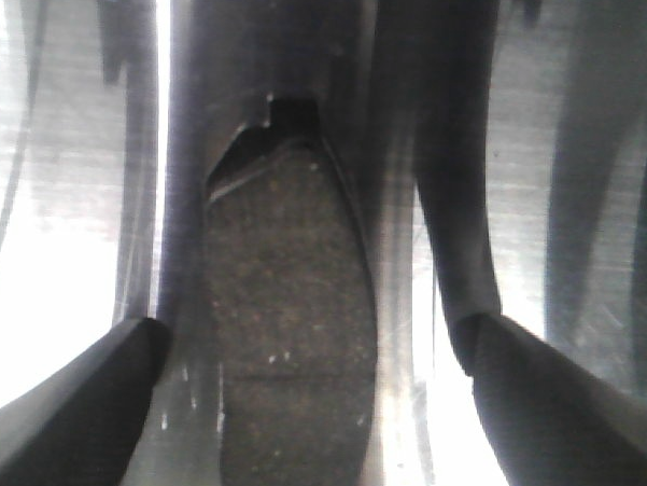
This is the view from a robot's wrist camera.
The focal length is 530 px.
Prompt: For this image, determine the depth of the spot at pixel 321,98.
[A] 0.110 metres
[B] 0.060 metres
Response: [A] 0.110 metres

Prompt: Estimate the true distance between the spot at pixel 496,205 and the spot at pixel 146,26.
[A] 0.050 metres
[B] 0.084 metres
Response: [B] 0.084 metres

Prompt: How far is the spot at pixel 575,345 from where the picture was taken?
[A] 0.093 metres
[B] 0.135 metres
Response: [B] 0.135 metres

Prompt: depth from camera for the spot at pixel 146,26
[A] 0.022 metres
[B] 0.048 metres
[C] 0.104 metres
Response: [C] 0.104 metres

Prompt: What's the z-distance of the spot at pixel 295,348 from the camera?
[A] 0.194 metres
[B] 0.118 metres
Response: [B] 0.118 metres

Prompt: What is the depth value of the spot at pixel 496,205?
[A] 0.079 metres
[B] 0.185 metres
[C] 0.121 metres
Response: [C] 0.121 metres

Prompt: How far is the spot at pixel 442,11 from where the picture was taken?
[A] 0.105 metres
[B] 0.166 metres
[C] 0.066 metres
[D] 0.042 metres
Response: [A] 0.105 metres

